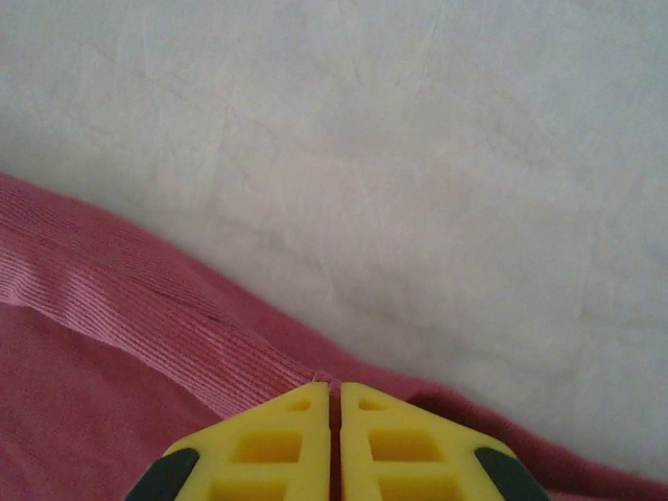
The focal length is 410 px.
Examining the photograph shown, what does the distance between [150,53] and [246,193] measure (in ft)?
0.26

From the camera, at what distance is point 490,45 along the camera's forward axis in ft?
0.53

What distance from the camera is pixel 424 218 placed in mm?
159

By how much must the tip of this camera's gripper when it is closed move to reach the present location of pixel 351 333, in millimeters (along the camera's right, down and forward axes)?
(7, -4, 65)

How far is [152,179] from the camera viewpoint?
17.5cm

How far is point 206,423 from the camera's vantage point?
157 millimetres

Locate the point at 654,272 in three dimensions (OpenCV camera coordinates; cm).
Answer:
(11.7, 0.8, 14.6)

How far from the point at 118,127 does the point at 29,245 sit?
0.203 ft

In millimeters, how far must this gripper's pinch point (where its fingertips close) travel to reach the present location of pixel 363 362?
63

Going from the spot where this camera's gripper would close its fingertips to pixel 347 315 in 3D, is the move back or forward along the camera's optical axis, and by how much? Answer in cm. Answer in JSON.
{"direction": "forward", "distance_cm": 6.6}

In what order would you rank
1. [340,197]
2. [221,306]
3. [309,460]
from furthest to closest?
1. [340,197]
2. [221,306]
3. [309,460]

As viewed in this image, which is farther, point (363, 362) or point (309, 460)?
point (363, 362)

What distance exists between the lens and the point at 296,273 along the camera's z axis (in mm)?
163

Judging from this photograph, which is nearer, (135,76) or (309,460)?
(309,460)

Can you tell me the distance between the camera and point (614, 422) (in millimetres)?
143

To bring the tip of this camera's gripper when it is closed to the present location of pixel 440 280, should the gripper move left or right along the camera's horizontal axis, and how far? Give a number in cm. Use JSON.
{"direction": "right", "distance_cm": 4.1}

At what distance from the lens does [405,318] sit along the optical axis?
6.15 inches

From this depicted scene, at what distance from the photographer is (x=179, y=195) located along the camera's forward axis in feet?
0.57

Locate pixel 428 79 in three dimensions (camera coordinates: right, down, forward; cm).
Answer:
(4.0, -6.9, 16.4)

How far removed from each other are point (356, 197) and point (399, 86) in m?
0.05

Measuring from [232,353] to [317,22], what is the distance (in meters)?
0.14

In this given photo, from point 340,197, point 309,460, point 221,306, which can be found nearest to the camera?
point 309,460

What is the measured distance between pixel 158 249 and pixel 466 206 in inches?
4.75

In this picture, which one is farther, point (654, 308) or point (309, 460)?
point (654, 308)

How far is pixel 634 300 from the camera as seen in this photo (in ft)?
0.48

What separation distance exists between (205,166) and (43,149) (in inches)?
3.07

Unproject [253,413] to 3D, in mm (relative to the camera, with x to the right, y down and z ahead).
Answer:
(-14, 30, 75)
